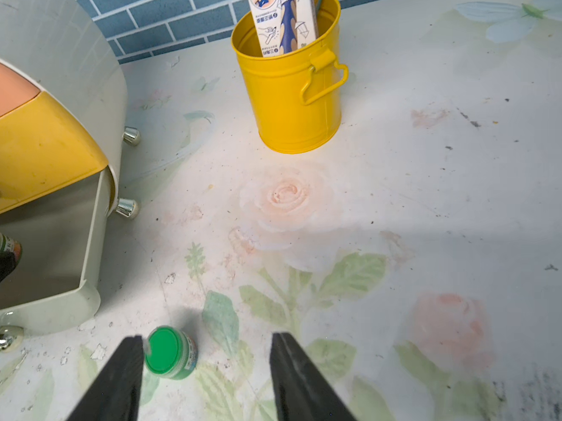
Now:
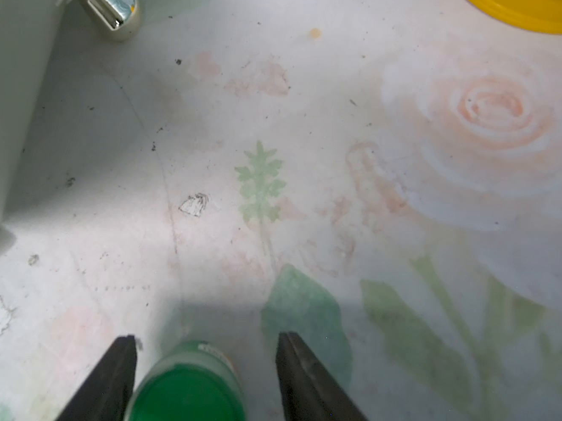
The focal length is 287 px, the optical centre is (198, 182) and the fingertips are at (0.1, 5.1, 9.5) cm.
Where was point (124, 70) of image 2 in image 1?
[136, 231]
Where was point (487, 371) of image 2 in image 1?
[291, 307]
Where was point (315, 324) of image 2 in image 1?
[222, 312]
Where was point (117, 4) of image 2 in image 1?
[127, 206]
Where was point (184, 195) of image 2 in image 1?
[165, 276]
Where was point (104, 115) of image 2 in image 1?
[130, 253]
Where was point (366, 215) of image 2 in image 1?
[238, 258]
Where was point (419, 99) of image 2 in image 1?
[255, 200]
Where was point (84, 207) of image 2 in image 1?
[127, 295]
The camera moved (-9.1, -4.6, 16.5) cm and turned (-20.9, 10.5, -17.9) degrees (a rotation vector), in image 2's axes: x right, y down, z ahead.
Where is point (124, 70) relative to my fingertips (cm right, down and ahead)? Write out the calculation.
Match in image 1: (136, 231)
Lens distortion: small
Without the rotation = (136, 231) rotated by (20.9, -10.5, 17.9) degrees = (80, 94)
Disparity in x = 80 − 124 = -44 px
Pixels from centre = 80 − 198 = -118 px
Depth = (focal length × move right − pixels from centre × move ahead) / disparity = (287 × (-9.1) − (-118) × 16.5) / (-44) = (-2611.7 − (-1947)) / (-44) = -664.7 / (-44) = 15.1 cm
Right of the camera ≈ -3.9 cm
Down from the camera ≈ -5.5 cm
From the fingertips = (right, down, depth) − fingertips = (-3.9, -5.5, 15.1) − (0.1, 5.1, 9.5) = (-4.0, -10.6, 5.6) cm
Between the fingers? no
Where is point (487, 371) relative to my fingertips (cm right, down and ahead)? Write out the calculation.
Match in image 1: (291, 307)
Lens distortion: small
Without the rotation = (291, 307) rotated by (20.9, -10.5, 17.9) degrees = (208, 206)
Disparity in x = 208 − 487 = -279 px
Pixels from centre = 208 − 198 = 10 px
Depth = (focal length × move right − pixels from centre × move ahead) / disparity = (287 × (-9.1) − 10 × 16.5) / (-279) = (-2611.7 − 165) / (-279) = -2776.7 / (-279) = 10.0 cm
Right of the camera ≈ 10.1 cm
Down from the camera ≈ 6.1 cm
From the fingertips = (right, down, depth) − fingertips = (10.1, 6.1, 10.0) − (0.1, 5.1, 9.5) = (10.0, 1.0, 0.5) cm
Between the fingers? no
